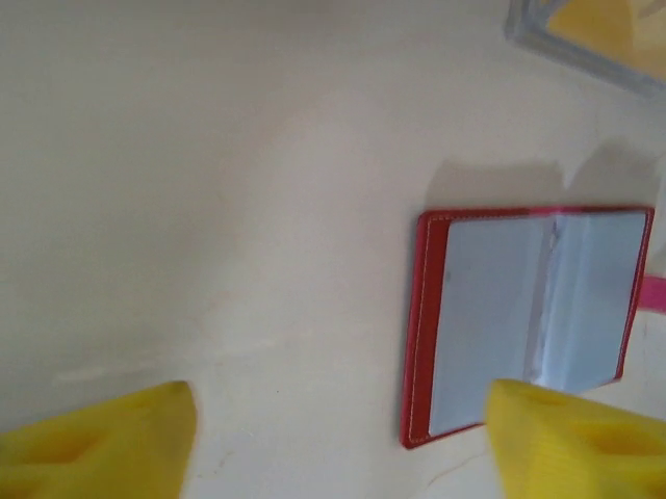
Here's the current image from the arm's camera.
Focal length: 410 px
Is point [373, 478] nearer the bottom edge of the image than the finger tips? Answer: yes
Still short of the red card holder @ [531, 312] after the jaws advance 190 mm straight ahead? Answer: no
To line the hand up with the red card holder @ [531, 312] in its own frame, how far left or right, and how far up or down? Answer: 89 mm right, then 35 mm down
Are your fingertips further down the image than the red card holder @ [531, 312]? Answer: yes
